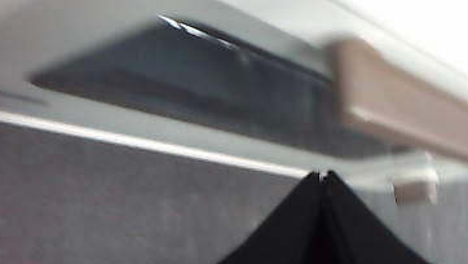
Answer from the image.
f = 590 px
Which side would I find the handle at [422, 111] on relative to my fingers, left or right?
Right for the handle at [422, 111].
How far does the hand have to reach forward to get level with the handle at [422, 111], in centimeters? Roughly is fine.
9cm or so.
